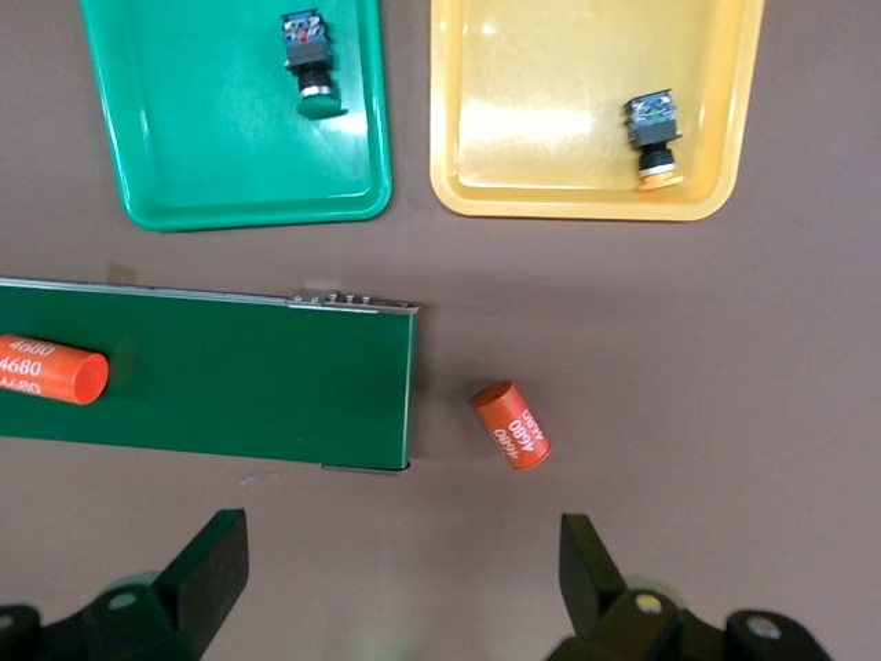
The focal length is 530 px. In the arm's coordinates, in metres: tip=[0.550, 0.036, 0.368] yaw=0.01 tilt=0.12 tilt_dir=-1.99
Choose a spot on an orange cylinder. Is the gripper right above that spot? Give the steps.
Orange cylinder: pixel (37, 368)
Going straight down, the gripper lands at: (448, 307)
Gap right in the image ≈ -0.351 m
Gap up in the image ≈ -0.033 m
Image right, in the arm's axes = (cos(yaw), sin(yaw)) = (cos(0.01), sin(0.01)) = (1.000, 0.010)
Image up, in the arm's axes = (-sin(yaw), cos(yaw)) = (-0.010, 1.000)
Move = gap right × image right + gap up × image up = -0.351 × (1.000, 0.010) + (-0.033) × (-0.010, 1.000) = (-0.351, -0.037) m
New position = tip + move = (0.550, 0.036) + (-0.351, -0.037) = (0.199, -0.001) m
Distance to move = √((-0.351)² + (-0.037)²) = 0.353 m
Lined up (within 0.02 m)? 0.353 ≥ 0.02, so no
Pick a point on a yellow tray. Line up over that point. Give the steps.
Yellow tray: pixel (533, 79)
Going straight down, the gripper lands at: (448, 307)
Gap right in the image ≈ 0.077 m
Gap up in the image ≈ 0.207 m
Image right, in the arm's axes = (cos(yaw), sin(yaw)) = (cos(0.01), sin(0.01)) = (1.000, 0.010)
Image up, in the arm's axes = (-sin(yaw), cos(yaw)) = (-0.010, 1.000)
Move = gap right × image right + gap up × image up = 0.077 × (1.000, 0.010) + 0.207 × (-0.010, 1.000) = (0.075, 0.208) m
New position = tip + move = (0.550, 0.036) + (0.075, 0.208) = (0.625, 0.244) m
Distance to move = √(0.075² + 0.208²) = 0.221 m
Lined up before moving (within 0.02 m)? 0.221 ≥ 0.02, so no
